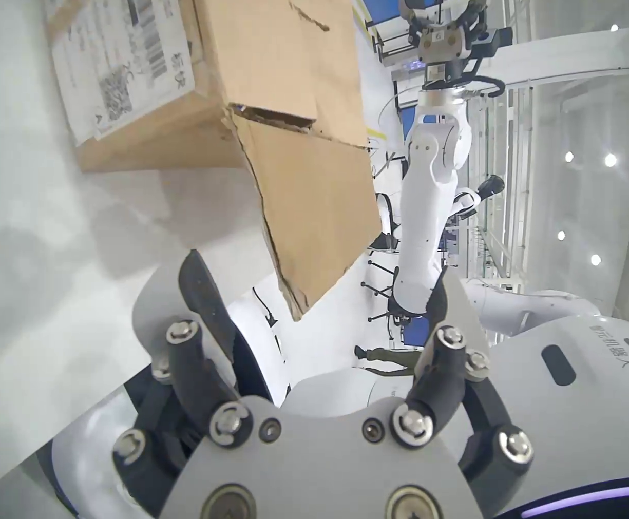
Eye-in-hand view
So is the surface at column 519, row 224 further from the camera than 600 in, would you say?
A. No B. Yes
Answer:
A. No
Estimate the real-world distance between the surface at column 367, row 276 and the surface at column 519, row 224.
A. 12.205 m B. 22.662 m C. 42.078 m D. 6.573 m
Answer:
D. 6.573 m
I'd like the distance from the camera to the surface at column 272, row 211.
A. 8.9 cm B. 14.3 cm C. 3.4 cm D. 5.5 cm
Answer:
B. 14.3 cm
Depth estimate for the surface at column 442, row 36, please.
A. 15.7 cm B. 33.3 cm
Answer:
B. 33.3 cm
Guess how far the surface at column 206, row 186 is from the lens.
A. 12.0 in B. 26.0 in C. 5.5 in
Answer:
A. 12.0 in
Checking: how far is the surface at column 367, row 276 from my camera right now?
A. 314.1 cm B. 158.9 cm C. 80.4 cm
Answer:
A. 314.1 cm
